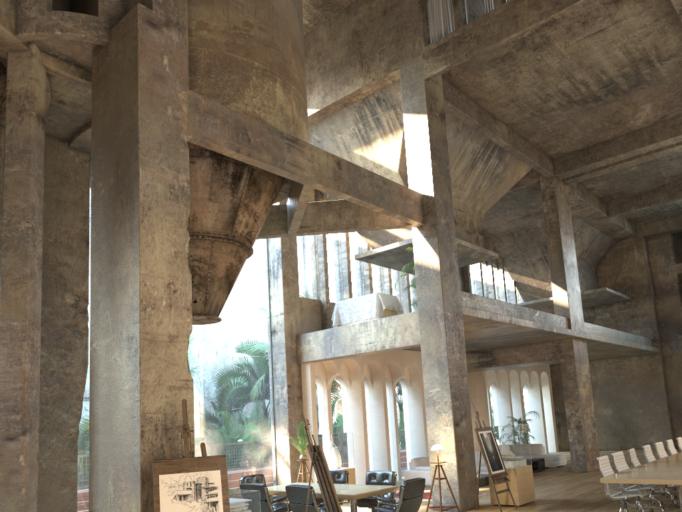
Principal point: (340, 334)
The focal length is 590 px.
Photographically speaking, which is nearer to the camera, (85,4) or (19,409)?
(19,409)

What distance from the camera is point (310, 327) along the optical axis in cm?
1544

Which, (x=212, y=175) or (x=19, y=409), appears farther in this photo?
(x=212, y=175)

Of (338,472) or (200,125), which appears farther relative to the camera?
(338,472)

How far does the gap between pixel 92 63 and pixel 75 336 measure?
394 cm

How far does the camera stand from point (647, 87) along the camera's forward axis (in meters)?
14.1

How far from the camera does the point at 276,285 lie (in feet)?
48.9

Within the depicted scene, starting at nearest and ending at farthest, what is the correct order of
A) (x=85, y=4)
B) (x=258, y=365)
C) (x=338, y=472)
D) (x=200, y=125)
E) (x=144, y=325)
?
1. (x=144, y=325)
2. (x=200, y=125)
3. (x=85, y=4)
4. (x=338, y=472)
5. (x=258, y=365)

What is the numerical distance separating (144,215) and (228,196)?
3.43 metres

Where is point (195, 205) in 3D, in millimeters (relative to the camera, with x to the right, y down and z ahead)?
(-2296, -2053, 9234)

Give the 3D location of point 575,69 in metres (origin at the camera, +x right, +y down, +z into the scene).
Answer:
(5.31, -6.00, 13.23)

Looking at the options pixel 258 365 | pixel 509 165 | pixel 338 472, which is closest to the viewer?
pixel 338 472

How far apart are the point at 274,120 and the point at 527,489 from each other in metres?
8.29

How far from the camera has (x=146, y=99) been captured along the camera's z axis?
20.8ft

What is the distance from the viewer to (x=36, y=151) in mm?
6863

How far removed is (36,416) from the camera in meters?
6.55

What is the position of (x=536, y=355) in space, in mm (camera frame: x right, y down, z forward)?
(5931, 599, 17760)

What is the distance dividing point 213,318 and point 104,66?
4.25m

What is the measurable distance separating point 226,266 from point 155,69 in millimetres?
3763

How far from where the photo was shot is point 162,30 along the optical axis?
664cm

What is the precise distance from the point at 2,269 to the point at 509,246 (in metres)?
20.4

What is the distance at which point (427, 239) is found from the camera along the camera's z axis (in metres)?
11.9

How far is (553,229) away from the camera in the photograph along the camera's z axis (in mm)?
17696
